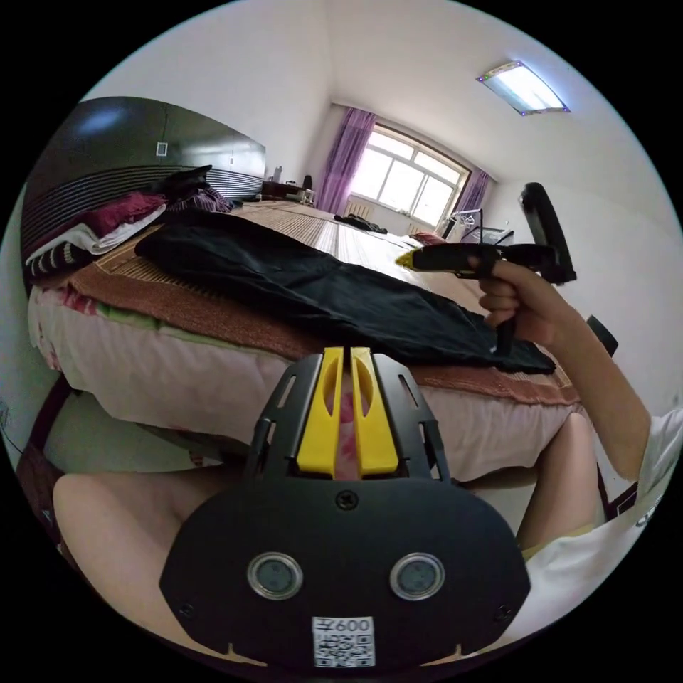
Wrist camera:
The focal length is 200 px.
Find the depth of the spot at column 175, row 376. 0.27 m
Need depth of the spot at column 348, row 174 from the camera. 4.77 m
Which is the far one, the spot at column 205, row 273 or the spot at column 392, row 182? the spot at column 392, row 182
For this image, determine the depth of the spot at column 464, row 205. 5.00 m
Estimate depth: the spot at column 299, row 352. 0.33 m
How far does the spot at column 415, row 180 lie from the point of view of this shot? 4.88 m
